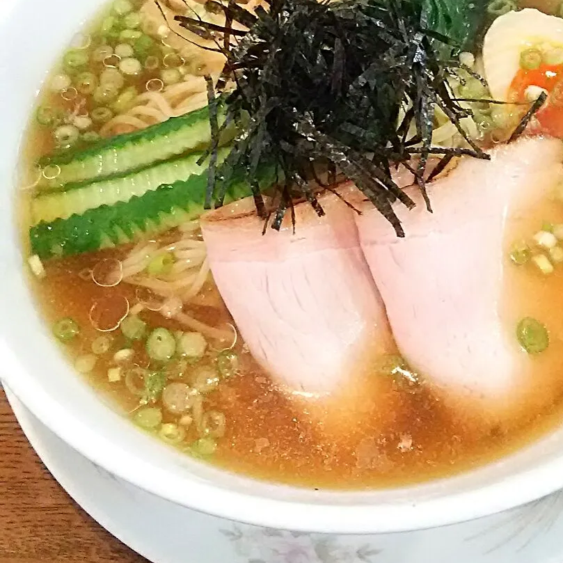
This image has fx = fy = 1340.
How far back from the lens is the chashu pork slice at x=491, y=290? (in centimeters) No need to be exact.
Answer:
37 centimetres.
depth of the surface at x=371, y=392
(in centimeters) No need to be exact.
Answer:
37 centimetres.
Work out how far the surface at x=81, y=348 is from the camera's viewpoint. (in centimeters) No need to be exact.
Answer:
37 centimetres.
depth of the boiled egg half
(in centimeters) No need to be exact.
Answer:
40 centimetres.
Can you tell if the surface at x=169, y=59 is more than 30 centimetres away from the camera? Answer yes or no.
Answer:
Yes.
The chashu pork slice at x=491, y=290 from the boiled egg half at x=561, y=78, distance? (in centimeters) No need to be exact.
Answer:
7 centimetres.
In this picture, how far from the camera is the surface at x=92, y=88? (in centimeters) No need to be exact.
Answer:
42 centimetres.
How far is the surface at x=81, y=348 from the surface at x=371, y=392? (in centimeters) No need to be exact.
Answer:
8 centimetres.
